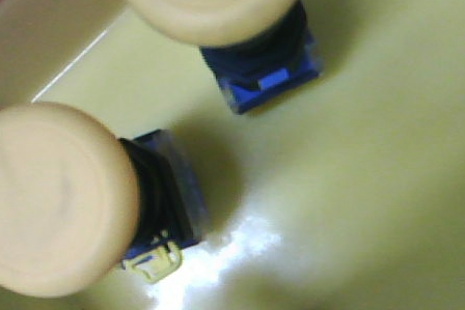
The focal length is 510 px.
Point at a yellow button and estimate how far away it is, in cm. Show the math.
Pixel: (45, 184)
Edges: (44, 103), (44, 296)
Size in pixels = 296 − 103 = 193 px
Actual size ≈ 3.9 cm
Depth = focal length × actual size ÷ size in pixels = 510 × 3.9 ÷ 193 = 10.3 cm
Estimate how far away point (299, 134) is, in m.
0.169
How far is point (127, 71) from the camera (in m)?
0.176
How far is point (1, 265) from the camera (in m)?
0.103
